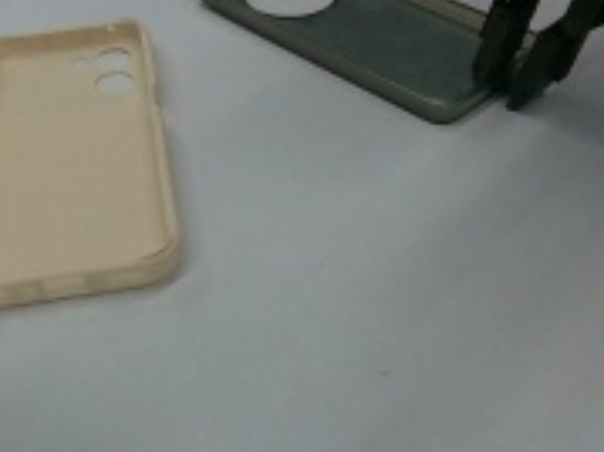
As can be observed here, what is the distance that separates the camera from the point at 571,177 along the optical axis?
0.968 ft

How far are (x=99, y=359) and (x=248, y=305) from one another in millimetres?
51

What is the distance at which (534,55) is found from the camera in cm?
30.9

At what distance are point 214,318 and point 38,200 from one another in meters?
0.09

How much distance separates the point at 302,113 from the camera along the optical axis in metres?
0.32

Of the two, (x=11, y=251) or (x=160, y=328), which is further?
(x=11, y=251)

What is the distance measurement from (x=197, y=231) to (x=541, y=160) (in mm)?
141

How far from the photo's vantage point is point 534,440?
0.21 m

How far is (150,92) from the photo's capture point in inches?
12.64

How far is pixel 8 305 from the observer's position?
23.9 cm

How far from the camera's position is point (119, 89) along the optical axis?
33.1cm

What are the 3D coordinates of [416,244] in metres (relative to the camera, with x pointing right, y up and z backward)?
(0.040, -0.006, -0.267)

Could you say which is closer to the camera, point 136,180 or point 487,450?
point 487,450

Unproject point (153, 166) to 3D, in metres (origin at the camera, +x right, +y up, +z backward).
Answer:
(-0.061, 0.024, -0.292)

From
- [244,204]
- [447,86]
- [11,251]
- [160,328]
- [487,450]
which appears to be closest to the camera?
[487,450]

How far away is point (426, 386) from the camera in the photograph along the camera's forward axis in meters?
0.22

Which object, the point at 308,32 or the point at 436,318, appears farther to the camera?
the point at 308,32

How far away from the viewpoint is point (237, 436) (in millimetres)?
208

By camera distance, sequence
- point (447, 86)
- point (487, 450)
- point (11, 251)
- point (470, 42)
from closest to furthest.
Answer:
point (487, 450) < point (11, 251) < point (447, 86) < point (470, 42)

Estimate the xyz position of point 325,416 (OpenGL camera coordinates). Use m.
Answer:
(0.006, -0.055, -0.214)

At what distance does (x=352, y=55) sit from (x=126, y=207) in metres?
0.13

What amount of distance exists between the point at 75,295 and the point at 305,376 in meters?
0.08

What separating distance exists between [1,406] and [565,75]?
9.83 inches
